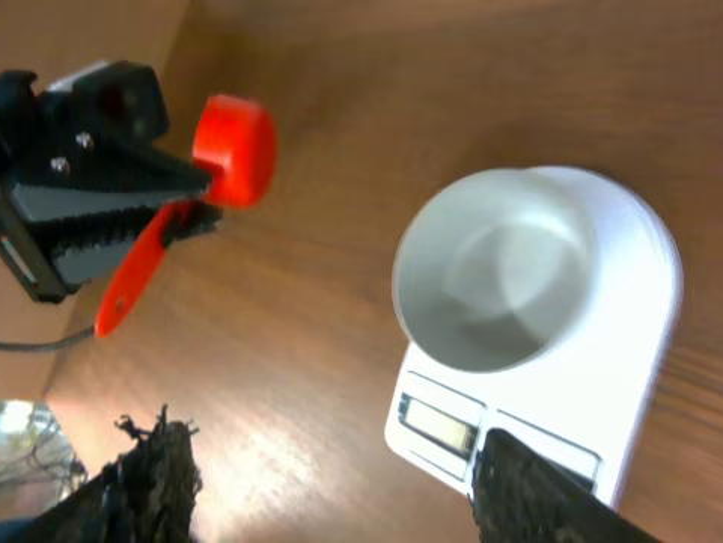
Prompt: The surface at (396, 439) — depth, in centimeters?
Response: 37

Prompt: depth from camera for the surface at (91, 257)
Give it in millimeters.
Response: 228

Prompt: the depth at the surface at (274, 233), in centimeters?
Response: 55

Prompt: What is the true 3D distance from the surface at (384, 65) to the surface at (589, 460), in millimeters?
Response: 408

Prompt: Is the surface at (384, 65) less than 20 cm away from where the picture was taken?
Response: No

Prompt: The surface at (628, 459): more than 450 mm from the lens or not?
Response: No

